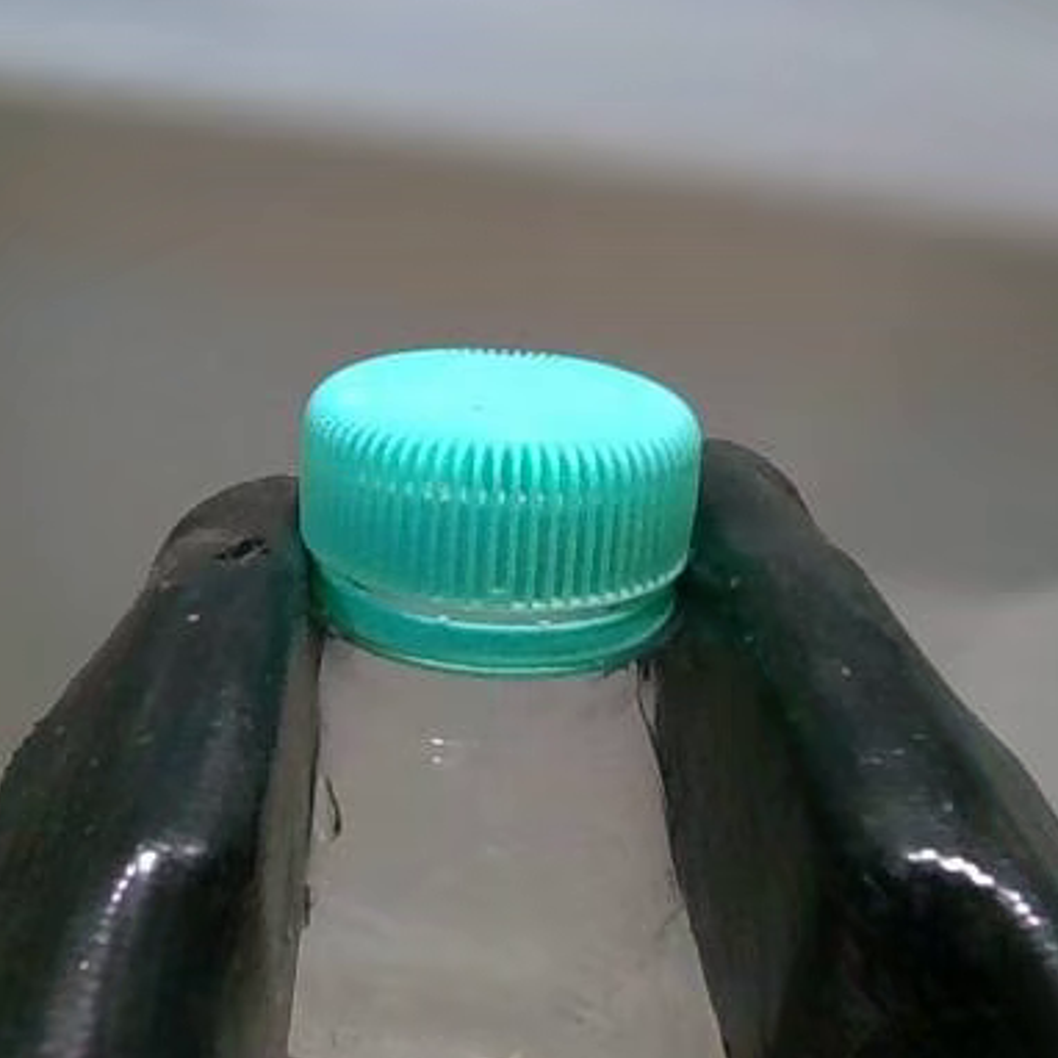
Q: Let's figure out how wide the ribbed teal screw cap at (494,499) is. I need it in cm. Return JSON.
A: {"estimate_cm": 2.8}
Q: Find the depth of the ribbed teal screw cap at (494,499). I need it in cm. Return JSON.
A: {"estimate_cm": 7.2}
